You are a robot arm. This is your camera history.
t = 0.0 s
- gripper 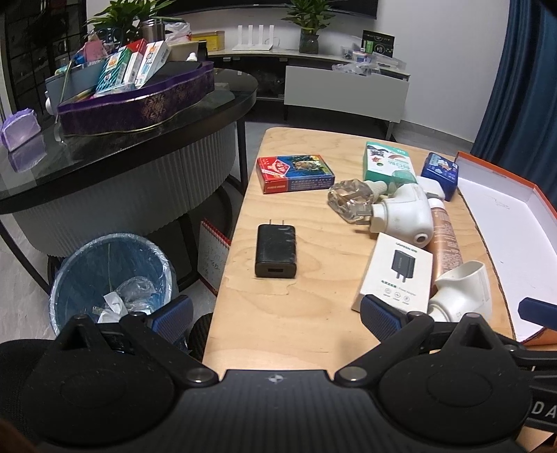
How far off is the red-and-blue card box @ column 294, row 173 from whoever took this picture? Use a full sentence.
Looking through the camera, the red-and-blue card box @ column 294, row 173 is about 31.1 cm away.

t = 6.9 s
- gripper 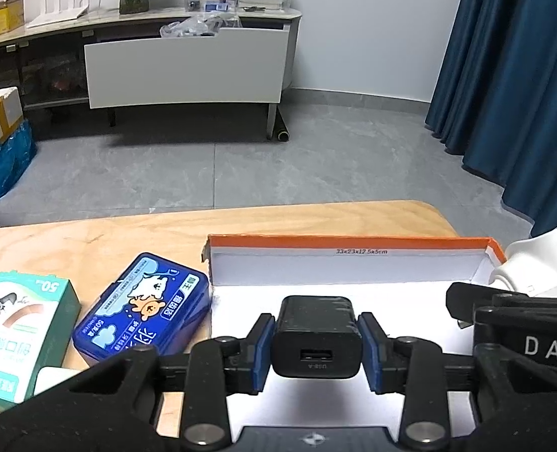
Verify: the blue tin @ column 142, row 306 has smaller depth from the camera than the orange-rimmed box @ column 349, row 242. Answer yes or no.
Yes

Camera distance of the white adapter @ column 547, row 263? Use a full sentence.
The white adapter @ column 547, row 263 has a depth from the camera of 15.7 cm.

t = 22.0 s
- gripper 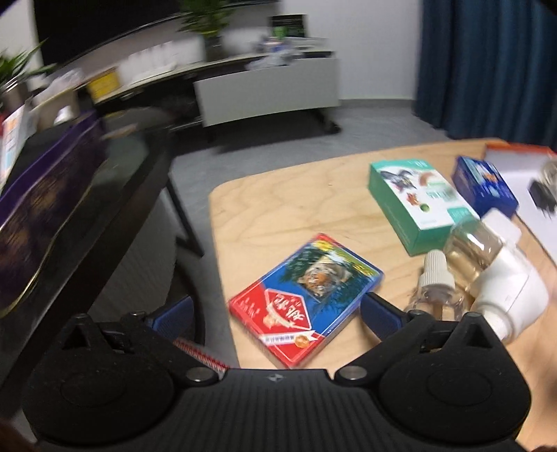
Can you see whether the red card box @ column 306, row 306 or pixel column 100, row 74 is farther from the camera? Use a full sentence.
Between pixel column 100, row 74 and the red card box @ column 306, row 306, the one that lies farther from the camera is pixel column 100, row 74.

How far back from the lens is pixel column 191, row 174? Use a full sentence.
Looking through the camera, pixel column 191, row 174 is about 110.1 cm away.

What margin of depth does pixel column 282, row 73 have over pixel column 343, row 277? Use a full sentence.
Behind pixel column 343, row 277, at a greater camera distance, sits pixel column 282, row 73, by 76.3 cm.

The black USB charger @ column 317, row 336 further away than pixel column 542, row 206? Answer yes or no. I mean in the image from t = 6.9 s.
No

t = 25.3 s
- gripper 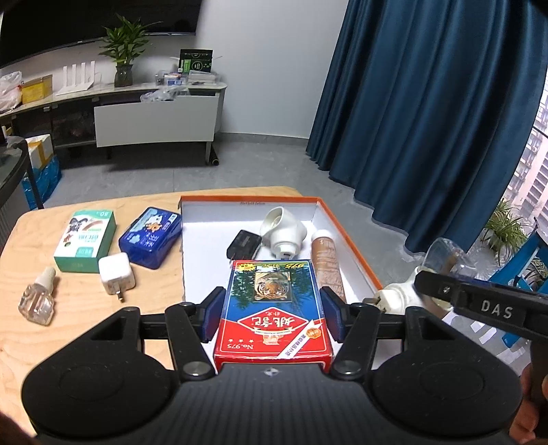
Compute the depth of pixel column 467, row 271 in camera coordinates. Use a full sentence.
The camera is separated from pixel column 467, row 271 by 15.3 cm.

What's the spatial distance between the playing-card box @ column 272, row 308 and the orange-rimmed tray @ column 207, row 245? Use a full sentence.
The distance of the playing-card box @ column 272, row 308 from the orange-rimmed tray @ column 207, row 245 is about 25.7 cm.

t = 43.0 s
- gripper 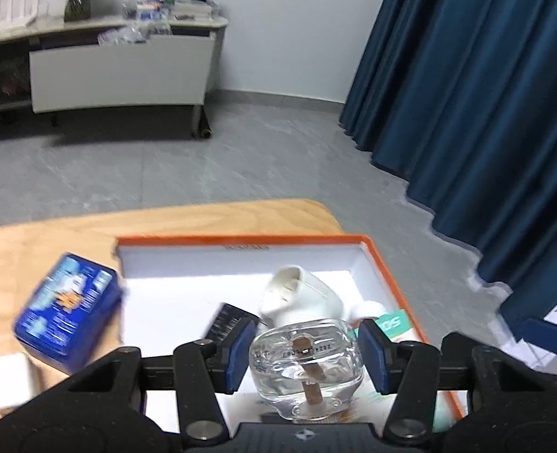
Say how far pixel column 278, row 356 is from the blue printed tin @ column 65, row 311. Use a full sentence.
Going straight from pixel column 278, row 356 to the blue printed tin @ column 65, row 311 covers 18.4 cm.

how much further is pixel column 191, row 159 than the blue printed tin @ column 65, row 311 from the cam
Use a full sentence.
Seen from the camera, pixel column 191, row 159 lies further off than the blue printed tin @ column 65, row 311 by about 97.6 cm.

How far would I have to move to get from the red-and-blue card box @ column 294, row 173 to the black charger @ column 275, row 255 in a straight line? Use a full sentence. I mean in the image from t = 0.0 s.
The real-world distance between the red-and-blue card box @ column 294, row 173 and the black charger @ column 275, row 255 is approximately 13.3 cm.

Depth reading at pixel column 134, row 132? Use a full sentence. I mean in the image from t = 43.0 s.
The camera sees pixel column 134, row 132 at a depth of 125.3 cm.

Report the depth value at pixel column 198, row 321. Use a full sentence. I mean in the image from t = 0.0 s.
From where the picture was taken, pixel column 198, row 321 is about 53.4 cm away.

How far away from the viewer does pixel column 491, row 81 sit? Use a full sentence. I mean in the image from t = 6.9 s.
Along the camera's viewing axis, pixel column 491, row 81 is 122.1 cm out.

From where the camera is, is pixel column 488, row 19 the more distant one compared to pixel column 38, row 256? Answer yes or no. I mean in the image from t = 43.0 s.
Yes

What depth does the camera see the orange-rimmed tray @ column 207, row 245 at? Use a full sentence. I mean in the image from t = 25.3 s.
From the lens, the orange-rimmed tray @ column 207, row 245 is about 36.2 cm away.

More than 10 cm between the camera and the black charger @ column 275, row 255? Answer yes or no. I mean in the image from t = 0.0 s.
Yes

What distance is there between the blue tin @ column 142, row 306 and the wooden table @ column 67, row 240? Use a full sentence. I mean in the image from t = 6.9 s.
The real-world distance between the blue tin @ column 142, row 306 and the wooden table @ column 67, row 240 is approximately 14.4 cm.

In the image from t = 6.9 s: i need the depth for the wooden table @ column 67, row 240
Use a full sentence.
The distance between the camera and the wooden table @ column 67, row 240 comes out to 31.1 cm.

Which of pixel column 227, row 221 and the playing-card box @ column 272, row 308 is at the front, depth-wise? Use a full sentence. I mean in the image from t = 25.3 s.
Out of pixel column 227, row 221 and the playing-card box @ column 272, row 308, closest to the camera is the playing-card box @ column 272, row 308.

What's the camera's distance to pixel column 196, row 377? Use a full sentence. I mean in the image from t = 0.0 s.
The distance between the camera and pixel column 196, row 377 comes out to 6.0 cm.

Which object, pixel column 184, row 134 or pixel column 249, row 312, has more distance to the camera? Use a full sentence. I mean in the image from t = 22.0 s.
Comparing how far pixel column 184, row 134 and pixel column 249, row 312 are from the camera, the farther is pixel column 184, row 134.

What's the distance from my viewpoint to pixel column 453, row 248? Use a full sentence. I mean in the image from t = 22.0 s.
The distance from the camera to pixel column 453, row 248 is 16.0 cm.

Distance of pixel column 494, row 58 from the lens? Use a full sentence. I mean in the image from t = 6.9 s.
The distance between the camera and pixel column 494, row 58 comes out to 116.5 cm.

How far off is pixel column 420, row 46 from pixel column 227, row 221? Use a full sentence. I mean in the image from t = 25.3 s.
The distance separating pixel column 227, row 221 and pixel column 420, row 46 is roughly 125.0 cm.

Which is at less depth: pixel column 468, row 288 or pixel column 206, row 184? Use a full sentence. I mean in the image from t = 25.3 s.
Between pixel column 468, row 288 and pixel column 206, row 184, the lens is nearest to pixel column 468, row 288.

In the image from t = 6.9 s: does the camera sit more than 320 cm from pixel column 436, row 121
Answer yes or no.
No

